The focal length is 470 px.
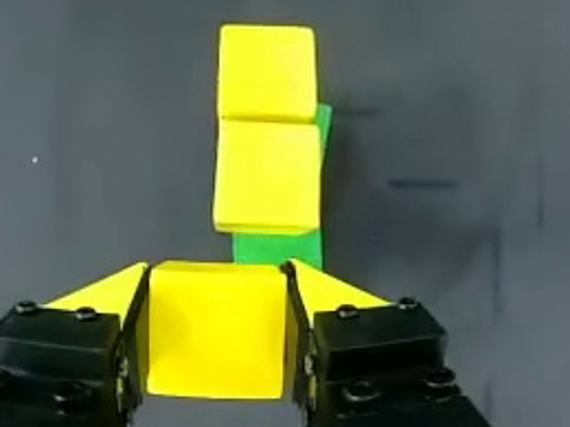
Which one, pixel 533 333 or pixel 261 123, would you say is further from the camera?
pixel 533 333

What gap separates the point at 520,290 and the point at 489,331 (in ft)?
0.093

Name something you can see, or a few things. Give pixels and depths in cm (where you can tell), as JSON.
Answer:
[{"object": "green cubes", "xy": [275, 244]}, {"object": "small yellow plastic cube", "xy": [215, 342], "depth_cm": 10.2}]

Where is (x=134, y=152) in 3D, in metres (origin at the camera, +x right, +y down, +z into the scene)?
(-0.073, -0.029, 0.217)

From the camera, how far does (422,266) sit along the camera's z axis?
0.743 ft

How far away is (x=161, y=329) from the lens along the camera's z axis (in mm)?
100

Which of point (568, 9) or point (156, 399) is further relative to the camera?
point (568, 9)

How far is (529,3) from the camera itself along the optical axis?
255 mm

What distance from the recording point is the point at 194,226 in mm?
216

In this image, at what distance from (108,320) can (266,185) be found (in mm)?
68

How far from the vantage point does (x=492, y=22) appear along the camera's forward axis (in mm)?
249

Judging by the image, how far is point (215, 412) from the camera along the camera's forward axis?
207 millimetres

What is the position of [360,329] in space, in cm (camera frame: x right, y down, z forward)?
(1.3, 2.0, 7.7)

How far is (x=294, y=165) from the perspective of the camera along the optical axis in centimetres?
13.4

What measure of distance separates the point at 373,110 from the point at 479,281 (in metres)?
0.107

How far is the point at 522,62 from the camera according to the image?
24.8 cm

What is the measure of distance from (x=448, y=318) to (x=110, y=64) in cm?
21.9

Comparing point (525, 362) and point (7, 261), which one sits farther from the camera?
point (525, 362)
